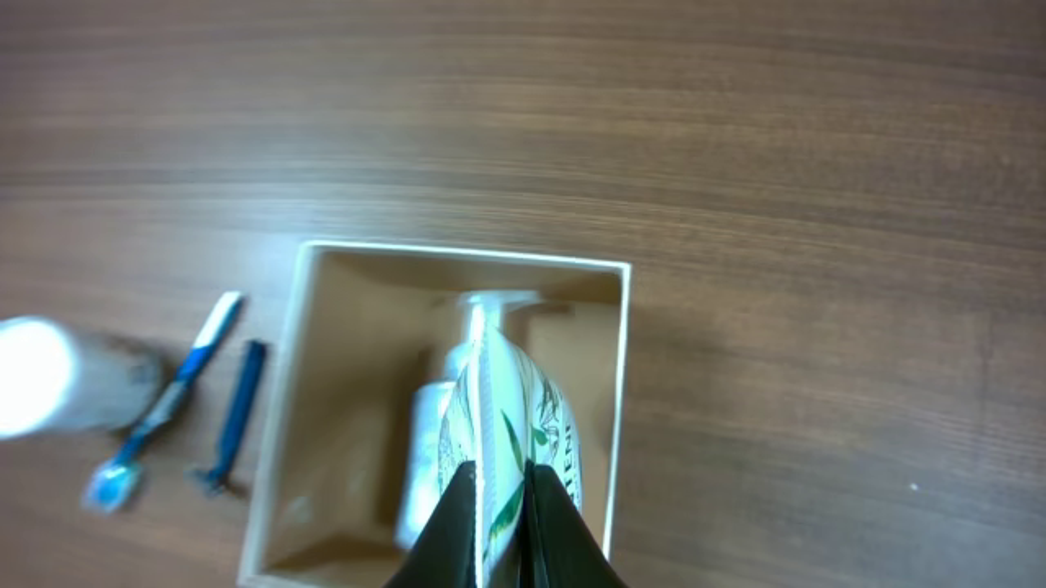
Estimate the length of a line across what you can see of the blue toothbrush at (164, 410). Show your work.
True size ≈ 19.5 cm
Endpoints: (93, 510), (244, 299)
Apparent size = √((244 - 93)² + (510 - 299)²) = 259 px
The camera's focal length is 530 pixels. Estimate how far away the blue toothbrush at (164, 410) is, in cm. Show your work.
Depth = focal length × true size / apparent size = 530 × 19.5 / 259 = 39.9 cm
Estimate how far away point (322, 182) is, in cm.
43.1
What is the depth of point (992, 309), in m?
0.332
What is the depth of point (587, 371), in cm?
36.4
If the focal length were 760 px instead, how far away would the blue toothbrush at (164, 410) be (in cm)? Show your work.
Depth = focal length × true size / apparent size = 760 × 19.5 / 259 = 57.2 cm
